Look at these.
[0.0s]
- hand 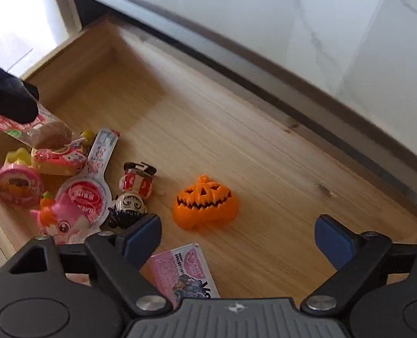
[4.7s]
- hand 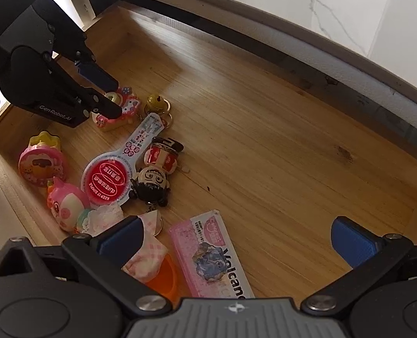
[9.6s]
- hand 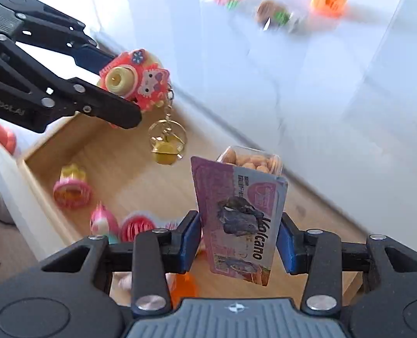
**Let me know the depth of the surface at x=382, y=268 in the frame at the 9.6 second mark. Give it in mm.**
The camera is separated from the surface at x=382, y=268 in the frame at the 9.6 second mark by 64 mm.

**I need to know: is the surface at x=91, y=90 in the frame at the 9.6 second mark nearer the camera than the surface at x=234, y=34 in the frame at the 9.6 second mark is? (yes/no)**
yes

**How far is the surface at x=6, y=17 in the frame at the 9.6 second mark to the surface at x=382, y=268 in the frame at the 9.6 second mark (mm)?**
The Euclidean distance from the surface at x=6, y=17 in the frame at the 9.6 second mark to the surface at x=382, y=268 in the frame at the 9.6 second mark measures 223 mm.

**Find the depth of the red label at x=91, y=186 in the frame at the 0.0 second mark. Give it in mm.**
From where the picture was taken, the red label at x=91, y=186 in the frame at the 0.0 second mark is about 242 mm away.

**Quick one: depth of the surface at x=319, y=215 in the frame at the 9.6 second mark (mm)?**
From the lens, the surface at x=319, y=215 in the frame at the 9.6 second mark is about 237 mm away.

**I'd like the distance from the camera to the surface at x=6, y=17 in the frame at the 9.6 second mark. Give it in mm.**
The depth of the surface at x=6, y=17 in the frame at the 9.6 second mark is 130 mm.

